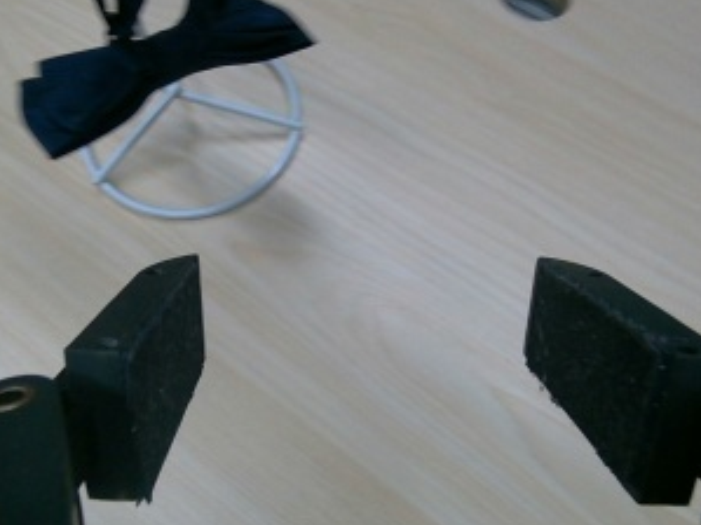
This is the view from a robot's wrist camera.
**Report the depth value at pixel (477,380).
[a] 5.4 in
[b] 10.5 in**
[b] 10.5 in

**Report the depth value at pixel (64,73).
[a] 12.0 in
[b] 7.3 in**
[b] 7.3 in

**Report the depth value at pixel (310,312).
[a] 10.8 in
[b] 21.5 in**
[a] 10.8 in

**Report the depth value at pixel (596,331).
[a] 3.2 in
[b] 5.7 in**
[a] 3.2 in

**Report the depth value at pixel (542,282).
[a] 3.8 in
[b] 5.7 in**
[a] 3.8 in

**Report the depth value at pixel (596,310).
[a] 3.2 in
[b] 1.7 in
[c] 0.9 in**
[a] 3.2 in

